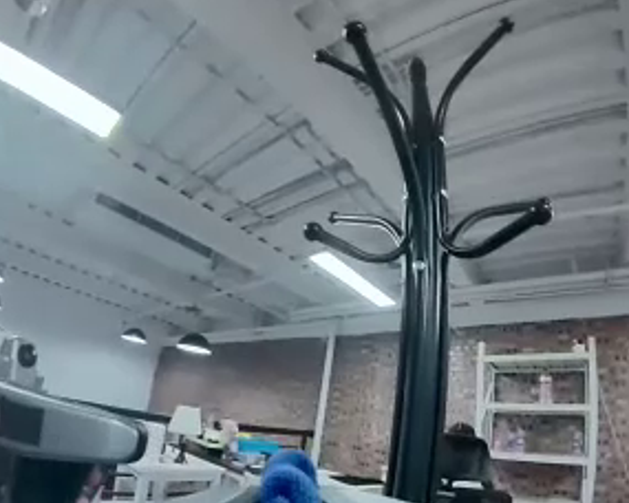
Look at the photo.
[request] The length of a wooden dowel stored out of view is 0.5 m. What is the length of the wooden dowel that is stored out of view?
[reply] The wooden dowel is 0.5 m long.
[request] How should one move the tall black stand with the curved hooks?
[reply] It should be gripped firmly by its central column and kept upright so that it does not tip over.
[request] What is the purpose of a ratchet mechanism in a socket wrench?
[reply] It allows the handle to swing back without turning the fastener, so the tool need not be removed and repositioned after each stroke.
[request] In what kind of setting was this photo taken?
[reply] The photo was taken in a large indoor workspace with an exposed ceiling and a brick wall.
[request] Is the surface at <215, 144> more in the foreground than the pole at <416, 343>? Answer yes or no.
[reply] no
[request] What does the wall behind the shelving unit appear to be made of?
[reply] The wall appears to be made of brick.
